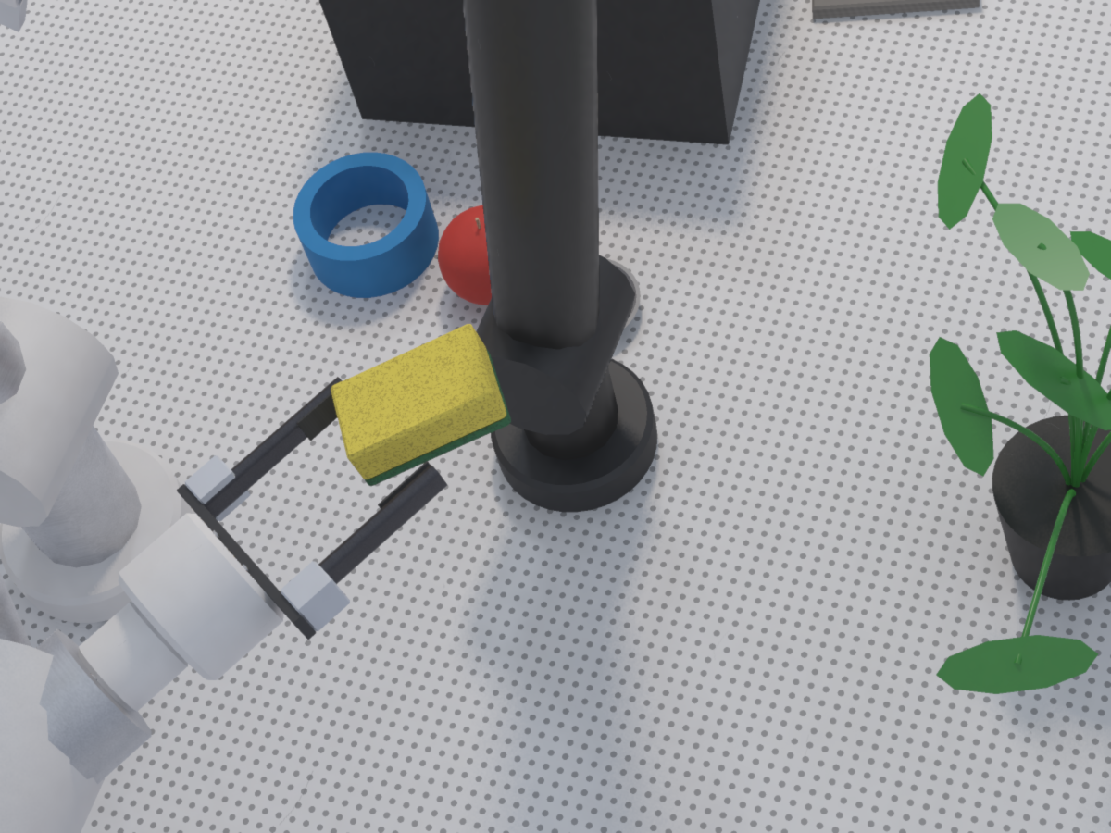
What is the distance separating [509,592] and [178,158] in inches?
19.64

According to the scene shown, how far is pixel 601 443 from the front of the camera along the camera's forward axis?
130.9 centimetres

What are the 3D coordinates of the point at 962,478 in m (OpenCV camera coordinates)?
(0.275, 0.042, 1.297)

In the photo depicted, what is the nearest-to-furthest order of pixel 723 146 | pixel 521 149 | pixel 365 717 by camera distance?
pixel 521 149 < pixel 365 717 < pixel 723 146

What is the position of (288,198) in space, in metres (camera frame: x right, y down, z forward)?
(-0.211, -0.172, 1.519)

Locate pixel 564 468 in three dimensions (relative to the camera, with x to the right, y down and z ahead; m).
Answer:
(0.006, 0.036, 1.308)

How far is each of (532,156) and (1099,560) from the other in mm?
434

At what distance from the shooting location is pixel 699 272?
142.0 cm

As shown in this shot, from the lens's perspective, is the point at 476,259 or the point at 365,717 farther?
the point at 476,259

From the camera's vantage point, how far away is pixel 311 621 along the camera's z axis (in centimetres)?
102.1

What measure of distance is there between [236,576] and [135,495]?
1.127 ft

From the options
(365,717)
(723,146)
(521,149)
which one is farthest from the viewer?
(723,146)

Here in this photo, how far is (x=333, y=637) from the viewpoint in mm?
1307

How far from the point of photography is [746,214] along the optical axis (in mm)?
1442

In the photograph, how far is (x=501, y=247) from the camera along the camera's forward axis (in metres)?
1.112

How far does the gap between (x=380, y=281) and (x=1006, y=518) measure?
51.2cm

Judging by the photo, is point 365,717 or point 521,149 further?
point 365,717

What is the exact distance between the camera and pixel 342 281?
1442 mm

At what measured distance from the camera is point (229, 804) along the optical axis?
1254mm

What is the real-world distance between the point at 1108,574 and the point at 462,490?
17.35 inches

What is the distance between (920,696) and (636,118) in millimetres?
509

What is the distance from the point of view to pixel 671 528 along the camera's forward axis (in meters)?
1.311
